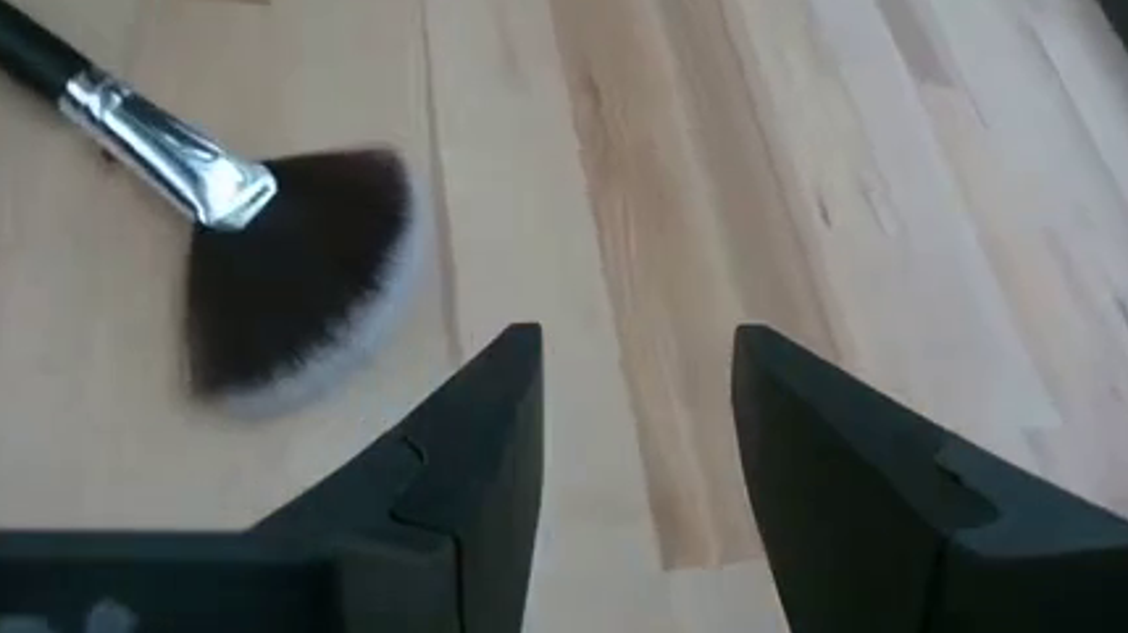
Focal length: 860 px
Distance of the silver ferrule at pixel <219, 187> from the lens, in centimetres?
17.9 centimetres.
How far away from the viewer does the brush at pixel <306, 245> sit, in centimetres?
19.0 centimetres.
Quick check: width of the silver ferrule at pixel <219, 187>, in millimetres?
14 millimetres.
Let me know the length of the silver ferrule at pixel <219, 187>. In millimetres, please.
45 millimetres.
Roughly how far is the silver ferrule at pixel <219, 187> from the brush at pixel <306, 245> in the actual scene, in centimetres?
2.3 centimetres.
